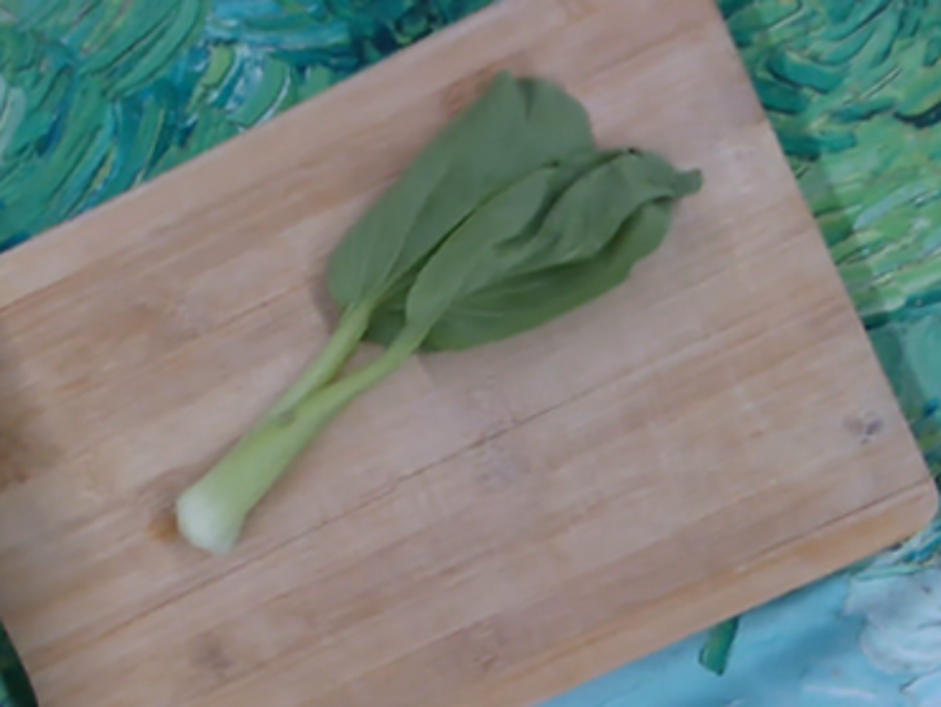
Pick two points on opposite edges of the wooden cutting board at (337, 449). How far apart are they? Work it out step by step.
True span ~ 32.7 cm
Opposite edges: (4, 616), (809, 214)
Span in the image = sqrt((809 - 4)**2 + (616 - 214)**2) = 900 px
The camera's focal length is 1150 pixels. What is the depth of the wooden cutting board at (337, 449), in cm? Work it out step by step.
Depth = focal length * true span / span in the image = 1150 * 32.7 / 900 = 41.8 cm
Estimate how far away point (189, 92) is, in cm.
42.5
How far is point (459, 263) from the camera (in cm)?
39.3
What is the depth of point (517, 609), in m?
0.422
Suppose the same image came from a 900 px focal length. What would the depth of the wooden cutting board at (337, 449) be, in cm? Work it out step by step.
Depth = focal length * true span / span in the image = 900 * 32.7 / 900 = 32.7 cm
